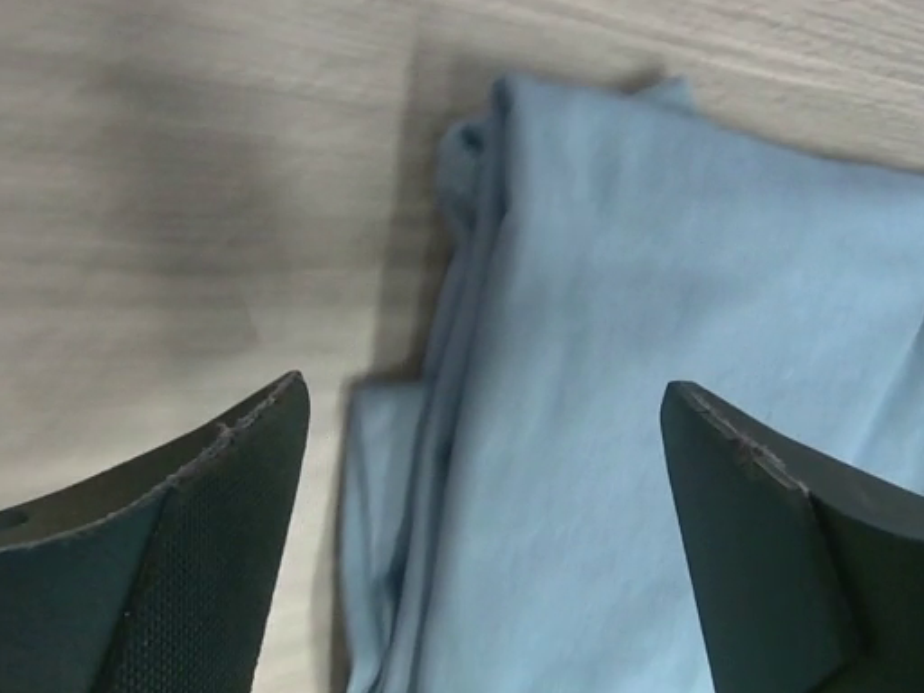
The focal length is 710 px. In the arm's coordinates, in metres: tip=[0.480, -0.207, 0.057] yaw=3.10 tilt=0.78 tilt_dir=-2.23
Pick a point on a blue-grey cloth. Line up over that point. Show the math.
Blue-grey cloth: at (646, 248)
Spot straight below the gripper: (419, 344)
Offset right in the image ≈ 0.062 m
Offset up in the image ≈ 0.022 m
Image right, in the arm's axes = (cos(yaw), sin(yaw)) = (cos(3.10), sin(3.10)) = (-0.999, 0.042)
Image up, in the arm's axes = (-sin(yaw), cos(yaw)) = (-0.042, -0.999)
Move = offset right × image right + offset up × image up = 0.062 × (-0.999, 0.042) + 0.022 × (-0.042, -0.999) = (-0.063, -0.019) m
Target = tip + move = (0.480, -0.207) + (-0.063, -0.019) = (0.417, -0.226) m
Distance to move = √((-0.063)² + (-0.019)²) = 0.066 m
Lined up before moving (within 0.02 m)? 0.066 ≥ 0.02, so no
